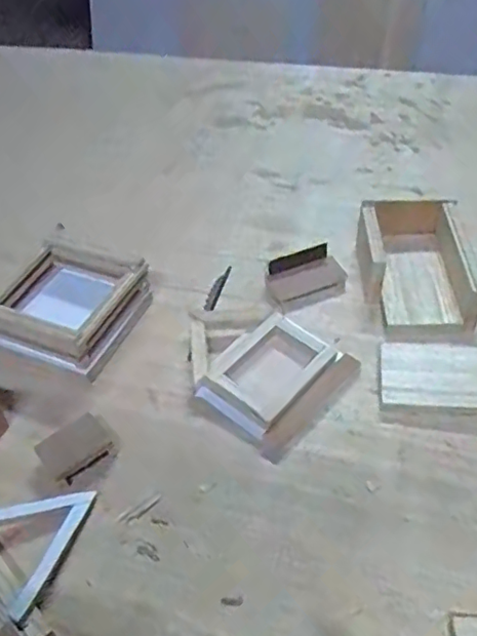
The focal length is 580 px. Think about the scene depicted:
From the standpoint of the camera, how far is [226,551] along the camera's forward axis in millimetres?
482

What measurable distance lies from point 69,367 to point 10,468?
11.5cm

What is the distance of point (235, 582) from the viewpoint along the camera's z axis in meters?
0.463

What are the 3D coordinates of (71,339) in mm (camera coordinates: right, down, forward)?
(-162, 20, 562)

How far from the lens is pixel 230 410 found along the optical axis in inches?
22.24

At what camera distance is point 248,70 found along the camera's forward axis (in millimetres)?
1102

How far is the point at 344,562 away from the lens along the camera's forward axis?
0.472 m

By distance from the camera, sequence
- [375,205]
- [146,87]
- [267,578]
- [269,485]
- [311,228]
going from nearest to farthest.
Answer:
[267,578], [269,485], [375,205], [311,228], [146,87]

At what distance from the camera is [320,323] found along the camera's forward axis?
2.171ft

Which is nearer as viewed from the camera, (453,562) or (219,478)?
(453,562)

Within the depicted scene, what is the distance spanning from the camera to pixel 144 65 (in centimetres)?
101.8

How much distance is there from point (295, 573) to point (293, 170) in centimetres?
60.4

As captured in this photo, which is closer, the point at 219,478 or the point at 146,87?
the point at 219,478

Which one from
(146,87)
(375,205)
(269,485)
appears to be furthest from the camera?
(146,87)

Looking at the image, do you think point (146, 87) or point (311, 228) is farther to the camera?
point (146, 87)

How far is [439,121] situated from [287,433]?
649 millimetres

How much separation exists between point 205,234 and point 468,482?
425 millimetres

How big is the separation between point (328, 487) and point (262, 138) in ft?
2.056

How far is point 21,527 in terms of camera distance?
497 mm

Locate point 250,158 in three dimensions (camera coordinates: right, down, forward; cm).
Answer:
(1.9, -24.9, 92.3)

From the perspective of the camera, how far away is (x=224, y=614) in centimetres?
44.6

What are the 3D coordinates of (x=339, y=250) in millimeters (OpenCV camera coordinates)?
(126, -84, 742)

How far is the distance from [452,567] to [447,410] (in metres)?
0.149
